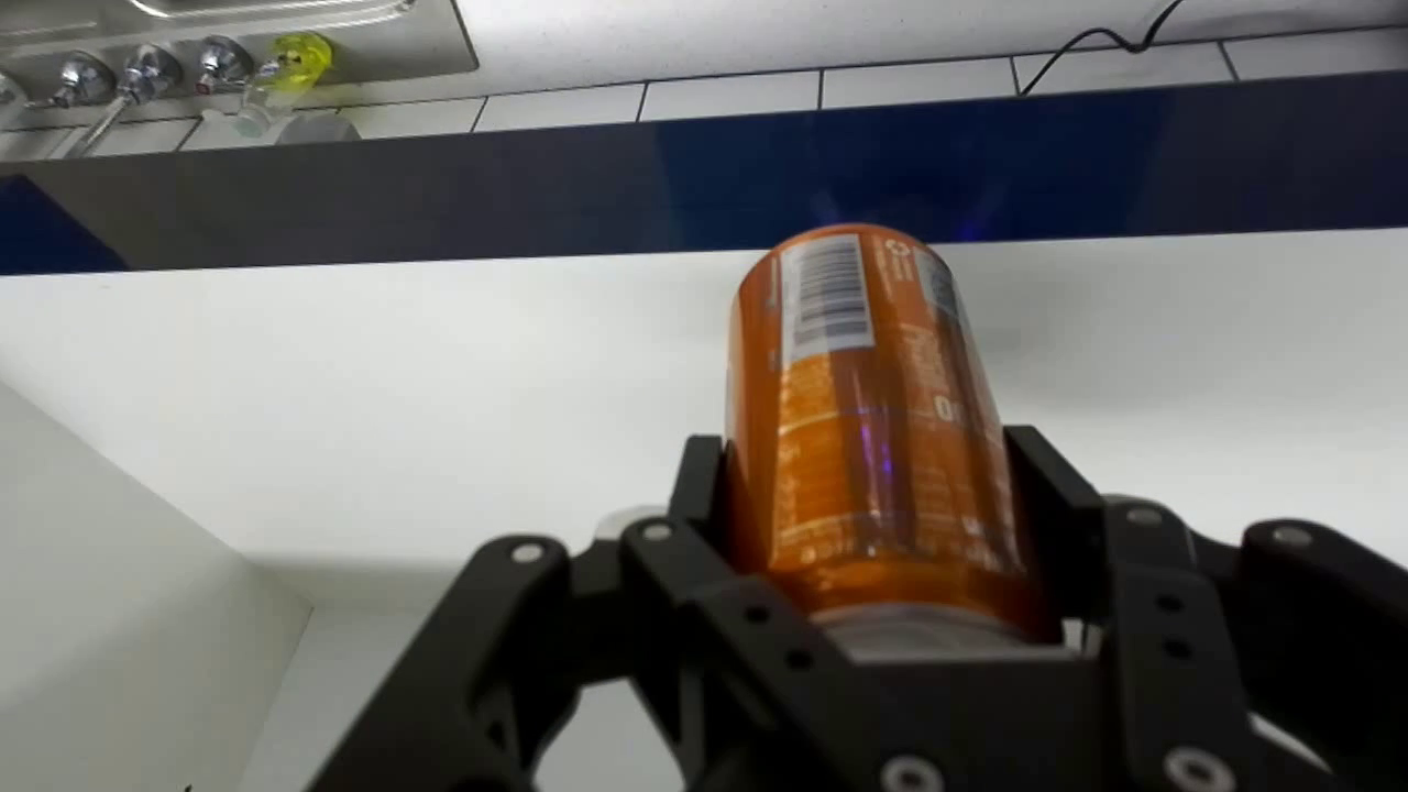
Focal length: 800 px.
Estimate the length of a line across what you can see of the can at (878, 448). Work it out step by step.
Physical size ~ 5.1 cm
Edge pixels: (730, 489), (997, 416)
Apparent size = sqrt((997 - 730)**2 + (489 - 416)**2) = 277 px
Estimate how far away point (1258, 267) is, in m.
0.233
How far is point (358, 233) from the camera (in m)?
0.285
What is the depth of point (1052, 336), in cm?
26.4
